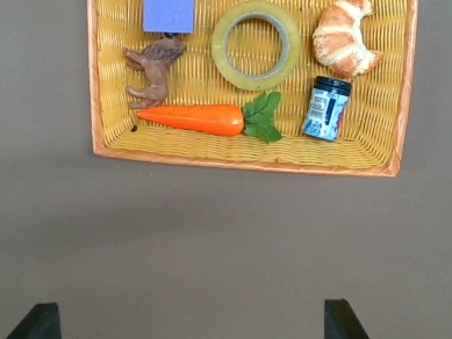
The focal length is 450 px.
If the tape had been mistakenly moved to exactly where the croissant is, which way would it need to go back in the image, left or right?
Answer:
left
Mirror this picture across its vertical midline: is the croissant now left or right of centre?
Answer:
left
